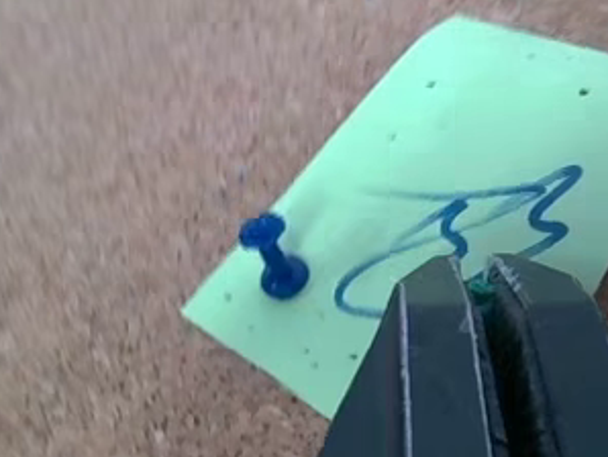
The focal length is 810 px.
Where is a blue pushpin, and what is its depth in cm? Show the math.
Position in the image: (274, 260)
Edge pixels: (255, 218), (294, 297)
Size in pixels = sqrt((294 - 255)**2 + (297 - 218)**2) = 88 px
Real size ~ 1.6 cm
Depth = focal length * real size / size in pixels = 810 * 1.6 / 88 = 14.7 cm
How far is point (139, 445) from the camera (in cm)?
14.2
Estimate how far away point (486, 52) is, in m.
0.173
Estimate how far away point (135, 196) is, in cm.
17.7
